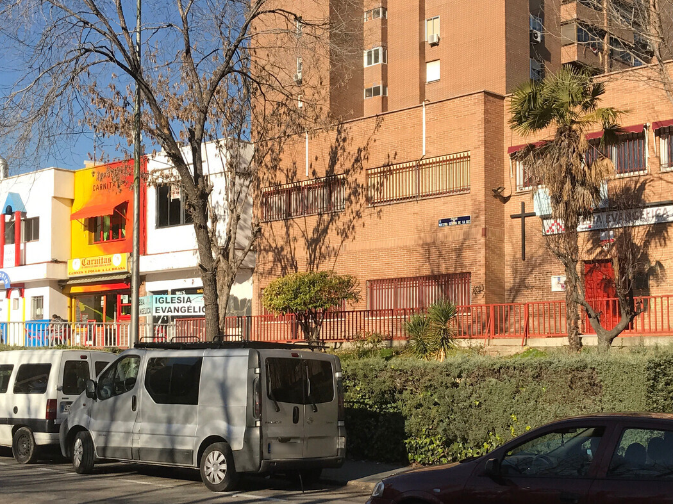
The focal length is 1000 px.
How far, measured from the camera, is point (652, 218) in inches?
995

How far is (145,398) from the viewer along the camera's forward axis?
15.4m

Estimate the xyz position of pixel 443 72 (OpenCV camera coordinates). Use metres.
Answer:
(5.16, -8.59, 48.41)

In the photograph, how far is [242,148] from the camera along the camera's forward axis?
33206 mm

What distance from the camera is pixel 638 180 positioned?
2583 centimetres

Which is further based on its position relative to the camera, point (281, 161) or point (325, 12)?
point (281, 161)

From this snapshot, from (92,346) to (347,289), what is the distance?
290 inches

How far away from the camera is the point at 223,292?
1278 inches

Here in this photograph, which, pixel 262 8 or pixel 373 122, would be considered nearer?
pixel 262 8

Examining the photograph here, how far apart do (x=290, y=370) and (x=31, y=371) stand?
598 centimetres

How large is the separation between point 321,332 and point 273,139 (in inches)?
302

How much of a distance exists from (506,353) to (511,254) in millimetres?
5240

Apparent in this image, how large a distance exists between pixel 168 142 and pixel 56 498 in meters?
10.8

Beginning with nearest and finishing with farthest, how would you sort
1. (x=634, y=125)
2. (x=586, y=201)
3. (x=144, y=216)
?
(x=586, y=201) < (x=634, y=125) < (x=144, y=216)

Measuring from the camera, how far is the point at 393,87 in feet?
163

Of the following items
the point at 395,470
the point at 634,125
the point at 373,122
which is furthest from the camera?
the point at 373,122

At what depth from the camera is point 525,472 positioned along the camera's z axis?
26.8 feet

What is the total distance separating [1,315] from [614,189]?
29.3m

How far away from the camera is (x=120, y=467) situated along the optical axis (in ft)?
57.5

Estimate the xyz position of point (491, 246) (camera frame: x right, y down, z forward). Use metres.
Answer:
(4.37, -0.15, 28.02)

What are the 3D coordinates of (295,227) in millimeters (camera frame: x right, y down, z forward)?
(-1371, -809, 33673)

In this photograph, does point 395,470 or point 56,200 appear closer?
point 395,470

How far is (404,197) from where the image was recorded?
3056cm
